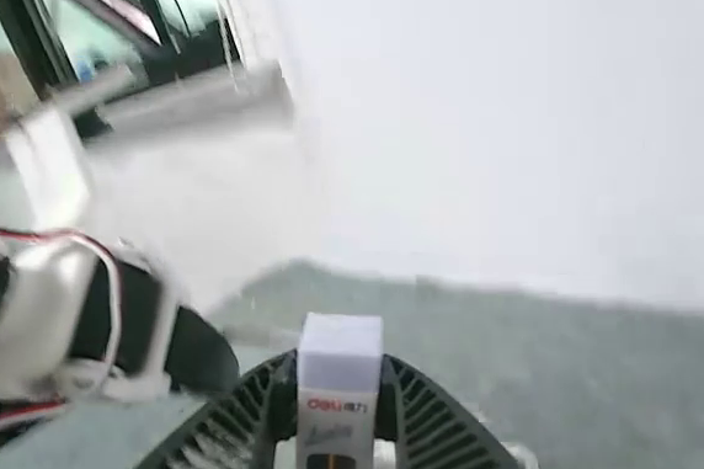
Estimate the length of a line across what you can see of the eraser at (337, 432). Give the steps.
Physical size ≈ 1.6 cm
Edge pixels: (296, 431), (373, 433)
Apparent size = √((373 − 296)² + (433 − 431)²) = 77 px
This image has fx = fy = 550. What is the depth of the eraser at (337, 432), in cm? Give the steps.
Distance from the camera = focal length × physical size ÷ apparent size = 550 × 1.6 ÷ 77 = 11.4 cm
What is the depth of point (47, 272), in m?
0.159
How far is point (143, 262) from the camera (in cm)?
17.3
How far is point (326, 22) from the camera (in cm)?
57.0
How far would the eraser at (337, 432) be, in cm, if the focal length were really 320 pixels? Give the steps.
Distance from the camera = focal length × physical size ÷ apparent size = 320 × 1.6 ÷ 77 = 6.6 cm
